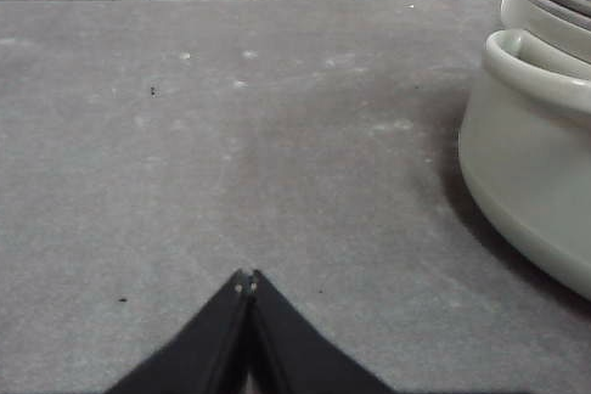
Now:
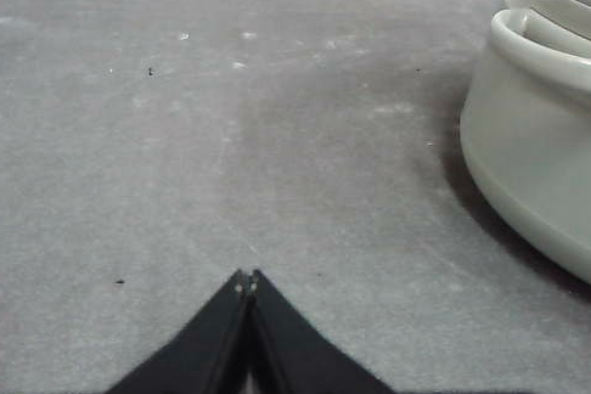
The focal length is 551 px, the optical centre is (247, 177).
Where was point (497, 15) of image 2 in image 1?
[492, 36]
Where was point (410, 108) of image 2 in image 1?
[409, 126]
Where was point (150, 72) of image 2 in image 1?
[152, 91]
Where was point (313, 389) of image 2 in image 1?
on the gripper
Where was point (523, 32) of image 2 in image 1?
[517, 52]
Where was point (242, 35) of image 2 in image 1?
[243, 55]
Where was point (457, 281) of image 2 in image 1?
[457, 298]
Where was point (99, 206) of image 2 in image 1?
[101, 224]
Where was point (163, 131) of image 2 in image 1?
[165, 150]
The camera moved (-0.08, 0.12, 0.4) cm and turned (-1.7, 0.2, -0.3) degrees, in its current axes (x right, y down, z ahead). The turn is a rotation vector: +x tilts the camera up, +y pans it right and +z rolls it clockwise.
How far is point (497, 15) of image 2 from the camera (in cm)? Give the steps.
Same point in image 1: (492, 36)
Lens distortion: small
Without the rotation = (492, 36) rotated by (1.7, -0.2, 0.3) degrees = (492, 20)
Disparity in x = 492 - 497 = -5 px, too small to triangulate
Depth ≈ 23.8 cm
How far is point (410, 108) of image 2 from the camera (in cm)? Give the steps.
Same point in image 1: (409, 126)
Lens distortion: small
Without the rotation = (409, 126) rotated by (1.7, -0.2, 0.3) degrees = (408, 110)
Disparity in x = 408 - 410 = -2 px, too small to triangulate
Depth ≈ 42.5 cm
